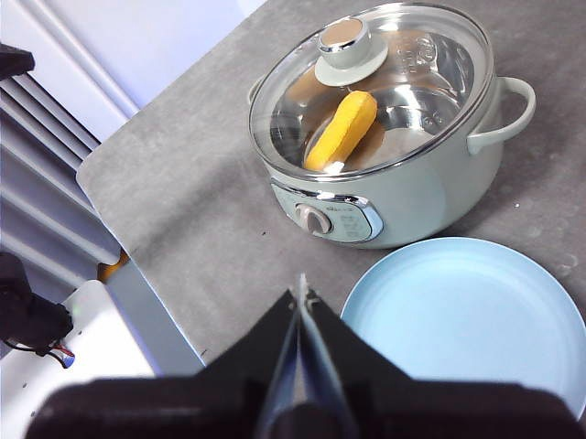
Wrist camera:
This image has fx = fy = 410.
### What is the longest measurement of the lid @ [419, 57]?
9.3 inches

### Which is farther away in this picture, the plate @ [454, 308] or the lid @ [419, 57]?
The lid

### Estimate the real-world distance between the yellow corn @ [354, 116] and the plate @ [454, 308].
9.0 inches

### From this vantage point, how far off is the yellow corn @ [354, 116]?
18.1 inches

